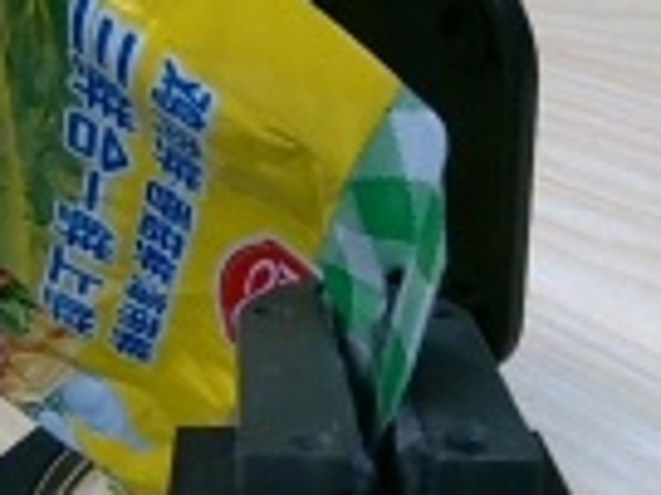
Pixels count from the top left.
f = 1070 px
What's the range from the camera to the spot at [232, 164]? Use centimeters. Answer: The camera is 10.5 cm from the spot at [232, 164].
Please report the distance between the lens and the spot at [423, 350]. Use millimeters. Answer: 97 mm or so.
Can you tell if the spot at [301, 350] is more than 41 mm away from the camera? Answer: yes
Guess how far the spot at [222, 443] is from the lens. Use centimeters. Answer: The camera is 9.2 cm from the spot at [222, 443].
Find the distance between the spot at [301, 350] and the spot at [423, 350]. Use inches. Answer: 0.5 in or so.
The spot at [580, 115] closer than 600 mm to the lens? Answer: yes
